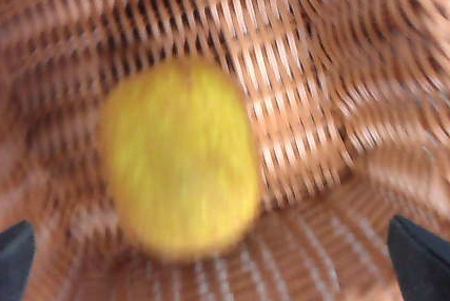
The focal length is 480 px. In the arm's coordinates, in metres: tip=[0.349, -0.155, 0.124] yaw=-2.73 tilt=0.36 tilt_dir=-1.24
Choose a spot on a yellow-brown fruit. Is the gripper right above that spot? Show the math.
Yellow-brown fruit: at (179, 157)
Where the gripper would land: (213, 201)
Error right in the image ≈ -0.012 m
Error up in the image ≈ 0.015 m
Image right, in the arm's axes = (cos(yaw), sin(yaw)) = (cos(-2.73), sin(-2.73)) = (-0.916, -0.400)
Image up, in the arm's axes = (-sin(yaw), cos(yaw)) = (0.400, -0.916)
Move = error right × image right + error up × image up = -0.012 × (-0.916, -0.400) + 0.015 × (0.400, -0.916) = (0.017, -0.009) m
New position = tip + move = (0.349, -0.155) + (0.017, -0.009) = (0.366, -0.164) m
Length of the move = √(0.017² + (-0.009)²) = 0.019 m
Lined up (within 0.02 m)? 0.019 < 0.02, so yes
